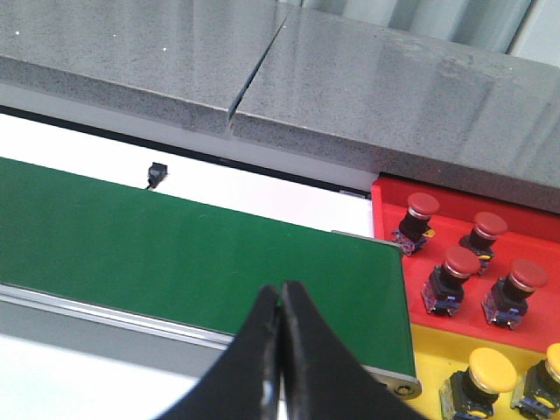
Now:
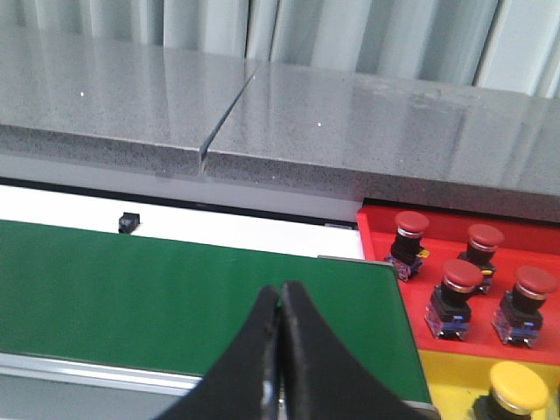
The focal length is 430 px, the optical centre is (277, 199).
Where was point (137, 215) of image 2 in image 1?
[165, 166]
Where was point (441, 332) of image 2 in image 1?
[434, 308]
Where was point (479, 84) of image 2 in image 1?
[514, 52]
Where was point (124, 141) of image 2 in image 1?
[157, 94]
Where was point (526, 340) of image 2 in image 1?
[509, 323]
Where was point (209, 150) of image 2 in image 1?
[237, 112]
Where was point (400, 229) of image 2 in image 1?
[411, 209]
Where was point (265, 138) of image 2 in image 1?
[292, 102]
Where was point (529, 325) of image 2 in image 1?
[514, 311]
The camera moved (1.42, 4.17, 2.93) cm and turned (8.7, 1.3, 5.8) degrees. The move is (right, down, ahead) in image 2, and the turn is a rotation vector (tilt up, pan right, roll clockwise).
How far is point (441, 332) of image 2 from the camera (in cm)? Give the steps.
In image 1: (434, 308)
Lens distortion: small
Corrected for the turn = (434, 308) rotated by (-8.7, -1.3, -5.8) degrees = (444, 362)
Parallax in y = 362 - 332 = 30 px
Pixels from centre = 362 - 199 = 163 px
Depth = (focal length * move down - pixels from centre * move ahead) / parallax = (430 * 4.17 - 163 * 2.93) / 30 = (1793.1 - 477.59) / 30 = 1315.51 / 30 = 43.9 cm
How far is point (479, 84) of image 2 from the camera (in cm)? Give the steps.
In image 1: (514, 52)
Lens distortion: small
Corrected for the turn = (514, 52) rotated by (-8.7, -1.3, -5.8) degrees = (480, 102)
Parallax in y = 102 - 84 = 18 px
Pixels from centre = 102 - 199 = -97 px
Depth = (focal length * move down - pixels from centre * move ahead) / parallax = (430 * 4.17 - (-97) * 2.93) / 18 = (1793.1 - (-284.21)) / 18 = 2077.31 / 18 = 115.4 cm
